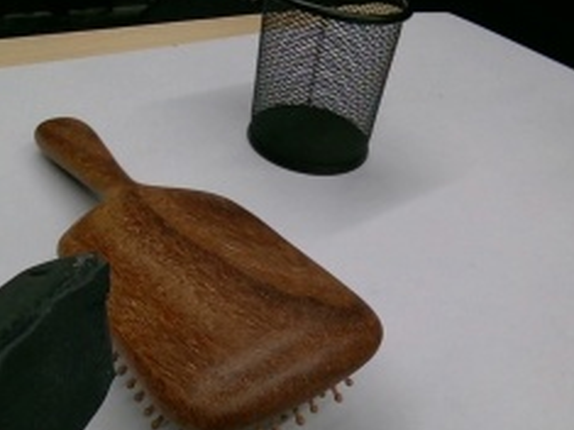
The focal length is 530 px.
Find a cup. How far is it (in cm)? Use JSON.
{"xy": [330, 25], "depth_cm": 27.5}
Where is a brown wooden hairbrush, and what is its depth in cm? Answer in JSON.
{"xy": [243, 331], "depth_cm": 16.8}
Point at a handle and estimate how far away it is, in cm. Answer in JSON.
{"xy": [72, 145], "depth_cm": 27.1}
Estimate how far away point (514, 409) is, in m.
0.230
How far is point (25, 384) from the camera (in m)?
0.069
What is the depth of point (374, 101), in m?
0.320
